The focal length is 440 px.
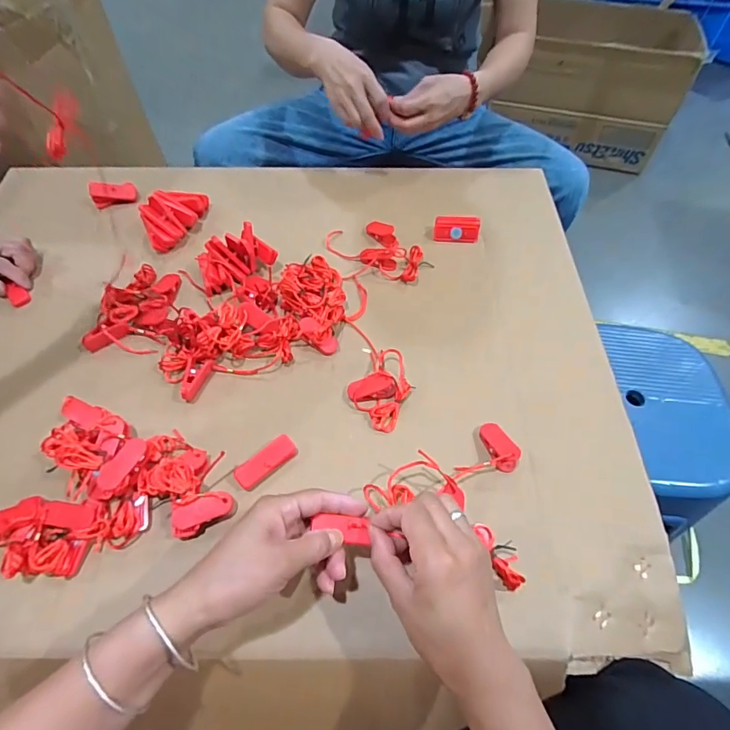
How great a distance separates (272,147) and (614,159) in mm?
1186

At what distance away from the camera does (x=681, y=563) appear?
0.763 metres

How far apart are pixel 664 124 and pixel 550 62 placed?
1.270 feet

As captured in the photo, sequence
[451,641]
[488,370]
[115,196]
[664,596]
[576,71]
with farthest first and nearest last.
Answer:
[576,71] > [115,196] > [488,370] > [664,596] > [451,641]

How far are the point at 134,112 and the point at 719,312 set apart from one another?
153.8 cm

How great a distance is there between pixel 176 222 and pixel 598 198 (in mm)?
1377

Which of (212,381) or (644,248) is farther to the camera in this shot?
(644,248)

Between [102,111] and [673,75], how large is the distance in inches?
57.72

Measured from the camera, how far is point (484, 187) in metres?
0.650

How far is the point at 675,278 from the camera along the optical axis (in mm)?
1307

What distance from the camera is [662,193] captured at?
53.54 inches

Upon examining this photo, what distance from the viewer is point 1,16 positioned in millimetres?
600

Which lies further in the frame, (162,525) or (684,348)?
(684,348)

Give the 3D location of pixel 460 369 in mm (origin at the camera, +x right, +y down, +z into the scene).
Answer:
(116, 5, 530)

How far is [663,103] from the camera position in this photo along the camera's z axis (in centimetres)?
127.7

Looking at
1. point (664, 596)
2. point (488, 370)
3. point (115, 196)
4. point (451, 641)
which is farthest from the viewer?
point (115, 196)

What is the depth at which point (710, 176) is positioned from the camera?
1.349m

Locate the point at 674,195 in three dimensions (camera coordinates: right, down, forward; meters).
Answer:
(0.954, -0.522, 1.343)

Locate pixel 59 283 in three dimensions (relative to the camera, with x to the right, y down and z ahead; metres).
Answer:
(-0.389, -0.104, 0.555)

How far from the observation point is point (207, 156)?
70.9cm

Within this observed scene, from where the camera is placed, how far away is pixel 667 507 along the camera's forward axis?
581 mm

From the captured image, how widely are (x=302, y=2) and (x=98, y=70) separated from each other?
39.3 cm

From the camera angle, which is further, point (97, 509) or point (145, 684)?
point (97, 509)
